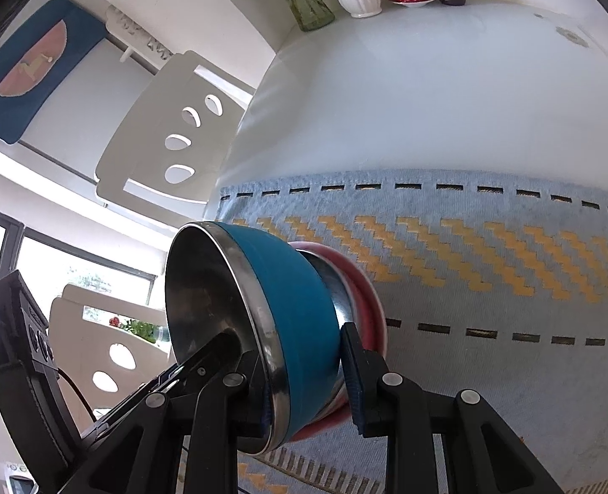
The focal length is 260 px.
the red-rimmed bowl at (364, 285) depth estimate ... 0.143 m
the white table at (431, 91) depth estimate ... 0.243 m
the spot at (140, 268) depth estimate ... 1.344 m
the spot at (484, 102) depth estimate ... 0.205 m
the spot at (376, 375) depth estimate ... 0.076 m
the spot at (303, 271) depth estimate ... 0.101 m
